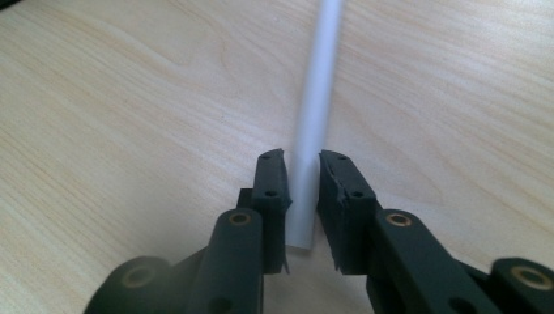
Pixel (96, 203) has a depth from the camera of 115mm.
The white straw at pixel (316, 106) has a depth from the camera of 114mm.
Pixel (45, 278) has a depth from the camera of 105mm.
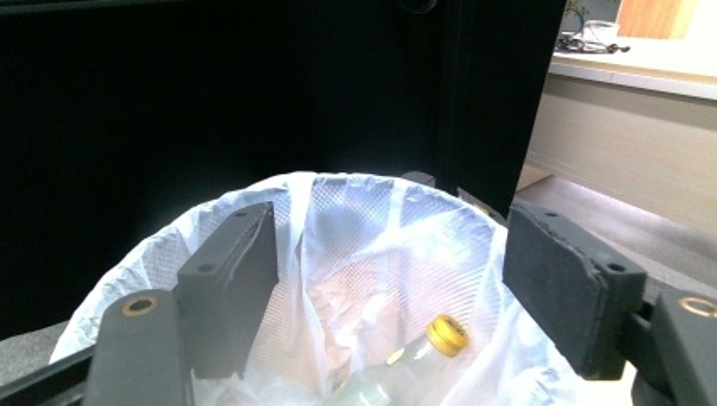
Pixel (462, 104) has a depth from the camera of 1264mm.
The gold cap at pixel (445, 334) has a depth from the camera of 265mm.
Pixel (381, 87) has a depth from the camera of 1149mm.
